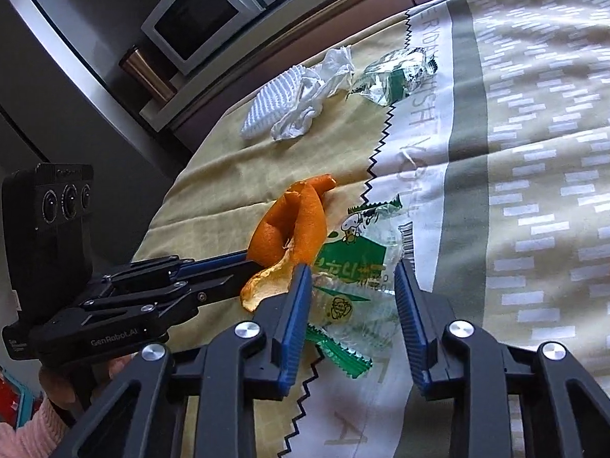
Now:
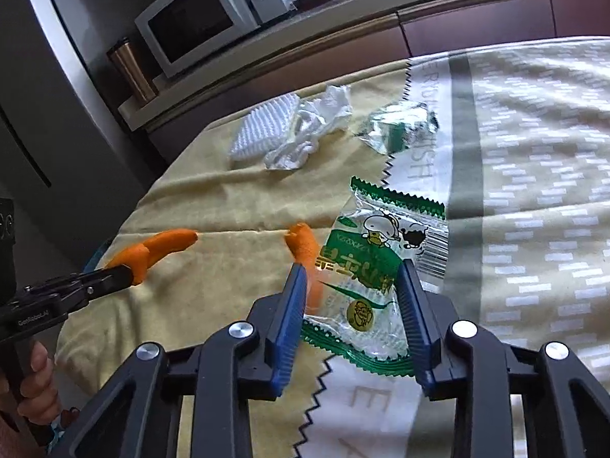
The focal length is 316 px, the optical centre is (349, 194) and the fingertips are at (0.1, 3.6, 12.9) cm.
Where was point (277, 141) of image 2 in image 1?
[284, 112]
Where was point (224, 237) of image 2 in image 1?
[236, 214]
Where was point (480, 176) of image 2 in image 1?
[484, 111]
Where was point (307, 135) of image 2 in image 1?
[309, 100]
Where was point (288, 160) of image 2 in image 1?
[293, 128]
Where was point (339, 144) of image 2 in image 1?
[342, 105]
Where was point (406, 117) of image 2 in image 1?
[402, 64]
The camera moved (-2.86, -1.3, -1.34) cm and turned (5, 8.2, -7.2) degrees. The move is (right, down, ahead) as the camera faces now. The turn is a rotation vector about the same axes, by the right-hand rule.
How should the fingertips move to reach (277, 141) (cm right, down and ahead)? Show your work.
Match in image 1: (284, 112)
Lens distortion: small
Without the rotation = (284, 112) rotated by (-5, -8.2, 7.2) degrees = (246, 128)
Disparity in x = 246 - 277 = -31 px
Pixels from centre = 246 - 349 = -103 px
Depth = (focal length · move right - pixels from centre · move ahead) / disparity = (316 · (-2.86) - (-103) · (-1.34)) / (-31) = (-903.76 - 138.02) / (-31) = -1041.78 / (-31) = 33.6 cm
Right of the camera ≈ -7.9 cm
Down from the camera ≈ -5.8 cm
Offset = (right, down, depth) - fingertips = (-7.9, -5.8, 33.6) - (0.1, 3.6, 12.9) = (-8.0, -9.4, 20.7) cm
Between the fingers? no
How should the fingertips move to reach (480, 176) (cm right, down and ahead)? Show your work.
Match in image 1: (484, 111)
Lens distortion: large, but it has little effect on this depth
Without the rotation = (484, 111) rotated by (-5, -8.2, 7.2) degrees = (439, 157)
Disparity in x = 439 - 480 = -41 px
Pixels from centre = 439 - 349 = 90 px
Depth = (focal length · move right - pixels from centre · move ahead) / disparity = (316 · (-2.86) - 90 · (-1.34)) / (-41) = (-903.76 - (-120.6)) / (-41) = -783.16 / (-41) = 19.1 cm
Right of the camera ≈ 8.4 cm
Down from the camera ≈ -1.2 cm
Offset = (right, down, depth) - fingertips = (8.4, -1.2, 19.1) - (0.1, 3.6, 12.9) = (8.3, -4.8, 6.2) cm
Between the fingers? no
